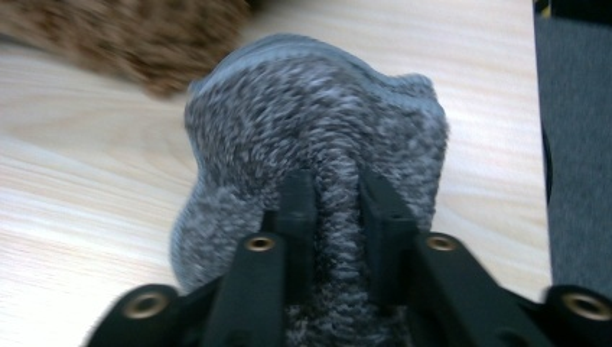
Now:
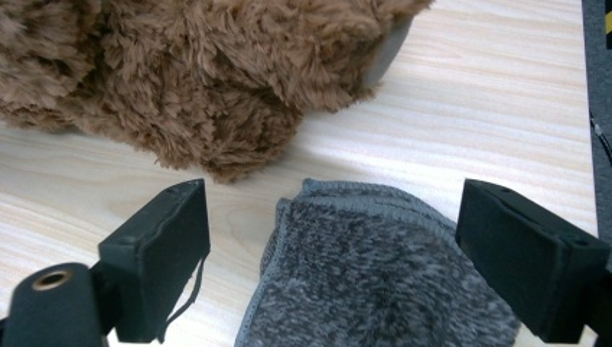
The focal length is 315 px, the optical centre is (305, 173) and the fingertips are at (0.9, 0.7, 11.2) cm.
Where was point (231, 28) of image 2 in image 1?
out of view
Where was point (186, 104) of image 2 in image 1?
out of view
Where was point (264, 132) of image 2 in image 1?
[202, 18]
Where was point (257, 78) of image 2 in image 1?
out of view
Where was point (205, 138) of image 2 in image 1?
[127, 15]
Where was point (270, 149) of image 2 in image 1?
[211, 47]
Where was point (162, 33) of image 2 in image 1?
out of view
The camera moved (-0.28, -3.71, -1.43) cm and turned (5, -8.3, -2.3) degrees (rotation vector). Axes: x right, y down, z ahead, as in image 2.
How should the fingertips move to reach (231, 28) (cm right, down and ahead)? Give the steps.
In image 1: out of view, so can't triangulate
Estimated depth ~ 11.8 cm
Right of the camera = (x - centre x) * depth / focal length = (231 - 305) * 11.8 / 315 = -2.8 cm
Down from the camera = (y - centre y) * depth / focal length = (28 - 173) * 11.8 / 315 = -5.4 cm
Offset = (right, down, depth) - fingertips = (-2.8, -5.4, 11.8) - (0.9, 0.7, 11.2) = (-3.7, -6.1, 0.6) cm
Between the fingers? no
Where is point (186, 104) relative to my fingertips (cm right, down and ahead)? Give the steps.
In image 1: out of view, so can't triangulate
Estimated depth ~ 14.9 cm
Right of the camera = (x - centre x) * depth / focal length = (186 - 305) * 14.9 / 315 = -5.6 cm
Down from the camera = (y - centre y) * depth / focal length = (104 - 173) * 14.9 / 315 = -3.3 cm
Offset = (right, down, depth) - fingertips = (-5.6, -3.3, 14.9) - (0.9, 0.7, 11.2) = (-6.5, -4.0, 3.7) cm
Between the fingers? no
